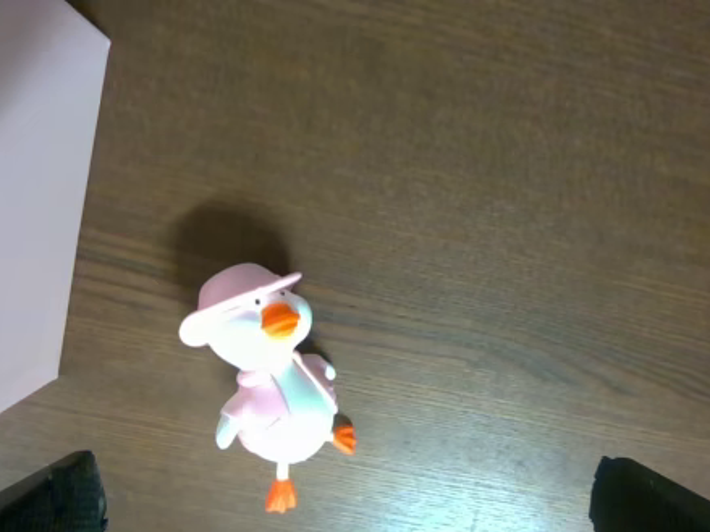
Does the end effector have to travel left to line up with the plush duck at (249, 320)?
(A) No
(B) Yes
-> B
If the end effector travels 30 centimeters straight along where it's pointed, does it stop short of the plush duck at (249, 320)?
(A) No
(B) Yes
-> A
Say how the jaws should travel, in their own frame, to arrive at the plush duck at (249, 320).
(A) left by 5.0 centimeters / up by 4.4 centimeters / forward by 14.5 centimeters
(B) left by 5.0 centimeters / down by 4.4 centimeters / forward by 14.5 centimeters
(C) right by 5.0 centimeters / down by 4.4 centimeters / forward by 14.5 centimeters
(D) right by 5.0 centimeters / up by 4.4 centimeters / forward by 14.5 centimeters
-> B
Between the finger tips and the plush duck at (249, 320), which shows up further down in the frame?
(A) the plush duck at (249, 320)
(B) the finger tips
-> B
